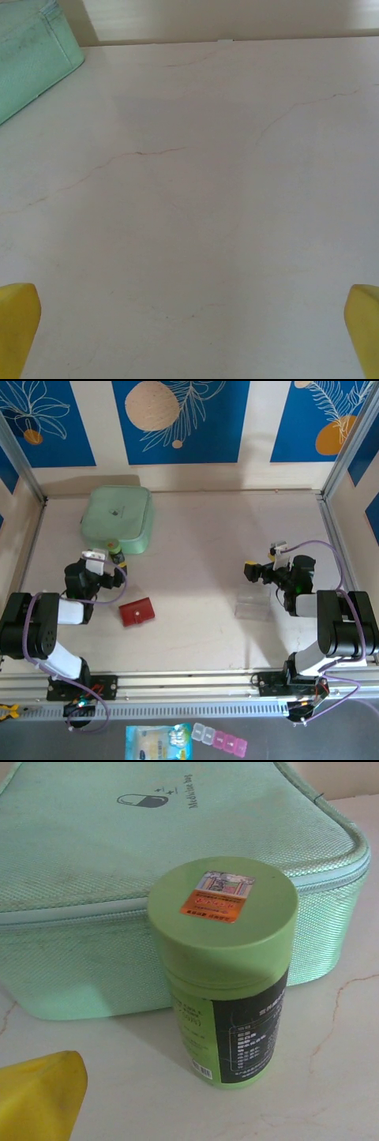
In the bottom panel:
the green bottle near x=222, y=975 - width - 4.4 centimeters
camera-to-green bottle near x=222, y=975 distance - 9.2 centimeters
